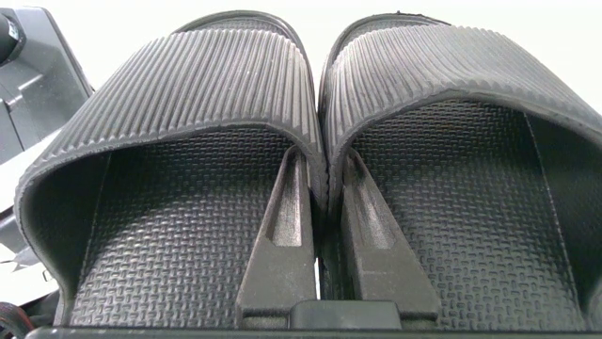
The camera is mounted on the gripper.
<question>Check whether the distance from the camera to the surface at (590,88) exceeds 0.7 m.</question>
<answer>no</answer>
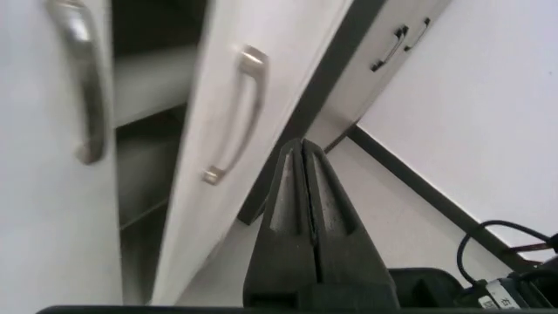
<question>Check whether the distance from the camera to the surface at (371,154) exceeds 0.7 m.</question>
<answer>yes</answer>
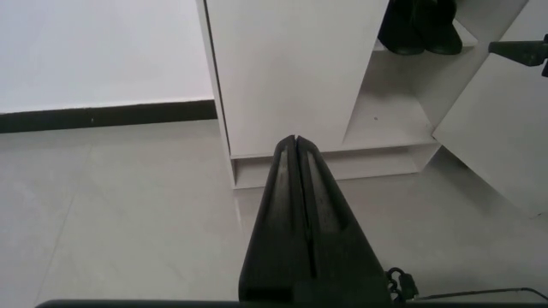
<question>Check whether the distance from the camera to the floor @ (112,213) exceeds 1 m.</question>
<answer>no</answer>
